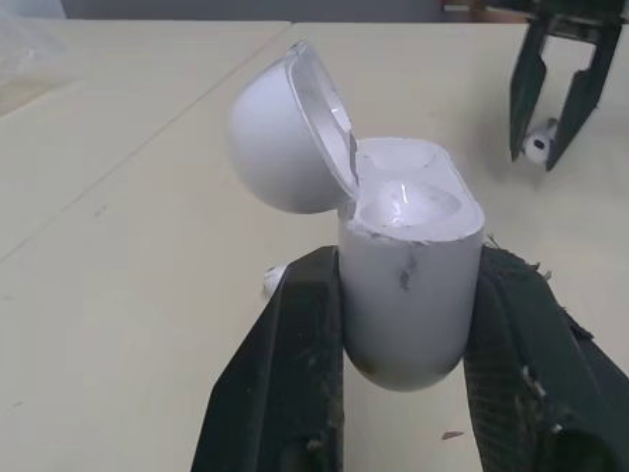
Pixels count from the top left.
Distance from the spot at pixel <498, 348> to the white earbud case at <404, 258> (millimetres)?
About 16 millimetres.
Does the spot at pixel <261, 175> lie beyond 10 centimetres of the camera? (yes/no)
no
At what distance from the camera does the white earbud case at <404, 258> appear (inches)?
Maybe 2.8 inches.
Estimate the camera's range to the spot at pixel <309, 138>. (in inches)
2.9 inches or so.
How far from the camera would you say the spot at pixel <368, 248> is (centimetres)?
I'd estimate 7.4 centimetres.
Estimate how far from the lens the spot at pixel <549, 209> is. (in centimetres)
27.9 centimetres.
